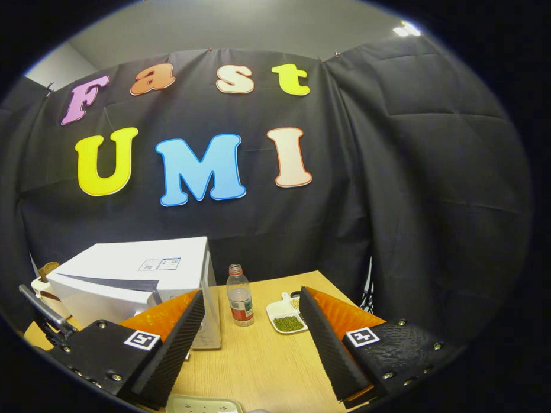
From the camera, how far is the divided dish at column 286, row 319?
41.8 centimeters
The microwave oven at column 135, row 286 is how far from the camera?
22.1 centimeters
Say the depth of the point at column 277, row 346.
32.9 centimeters
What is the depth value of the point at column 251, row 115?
71.3 centimeters
